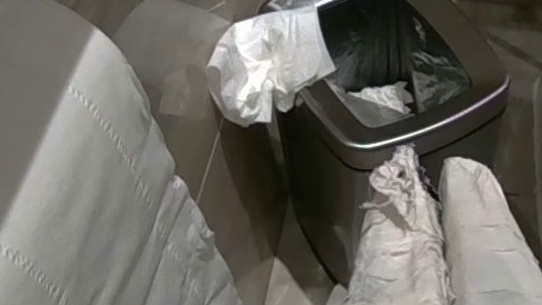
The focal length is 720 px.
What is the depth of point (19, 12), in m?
0.21
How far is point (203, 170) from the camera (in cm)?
60.0
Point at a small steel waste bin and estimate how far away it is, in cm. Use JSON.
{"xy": [416, 59], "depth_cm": 72.1}
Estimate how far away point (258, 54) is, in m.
0.63
